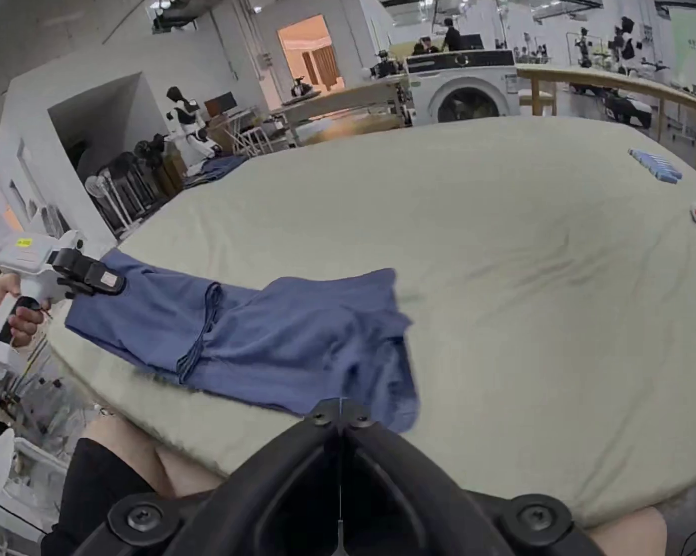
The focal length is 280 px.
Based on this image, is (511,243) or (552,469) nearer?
(552,469)

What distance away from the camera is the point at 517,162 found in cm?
53.6

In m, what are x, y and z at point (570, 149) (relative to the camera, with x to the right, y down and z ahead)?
(0.587, -0.335, 0.546)

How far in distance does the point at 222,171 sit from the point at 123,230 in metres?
3.72

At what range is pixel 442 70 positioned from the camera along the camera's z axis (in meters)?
1.15

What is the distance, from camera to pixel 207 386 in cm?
28.5

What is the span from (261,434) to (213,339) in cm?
14.2

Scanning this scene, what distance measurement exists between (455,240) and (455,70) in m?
1.31

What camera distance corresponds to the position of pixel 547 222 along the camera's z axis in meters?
0.36

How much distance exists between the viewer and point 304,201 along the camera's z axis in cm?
62.2

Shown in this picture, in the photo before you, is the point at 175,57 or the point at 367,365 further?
the point at 175,57

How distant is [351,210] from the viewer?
0.52m

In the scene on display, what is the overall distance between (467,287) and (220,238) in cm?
51.7

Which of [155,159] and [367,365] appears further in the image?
[155,159]

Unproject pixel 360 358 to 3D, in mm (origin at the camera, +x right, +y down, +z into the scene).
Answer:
(12, 74, 253)

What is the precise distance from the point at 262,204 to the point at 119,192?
4.61 meters

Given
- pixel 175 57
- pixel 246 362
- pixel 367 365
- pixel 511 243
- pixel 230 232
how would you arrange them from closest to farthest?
pixel 367 365
pixel 246 362
pixel 511 243
pixel 230 232
pixel 175 57

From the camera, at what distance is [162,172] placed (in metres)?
3.92

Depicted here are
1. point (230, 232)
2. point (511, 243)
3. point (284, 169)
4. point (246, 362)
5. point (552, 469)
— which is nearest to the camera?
point (552, 469)

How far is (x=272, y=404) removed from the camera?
0.837ft

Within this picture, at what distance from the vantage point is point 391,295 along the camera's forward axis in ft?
1.04

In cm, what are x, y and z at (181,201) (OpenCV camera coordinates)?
(-67.1, -30.8, 99.1)

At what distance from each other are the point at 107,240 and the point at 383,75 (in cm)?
397.1
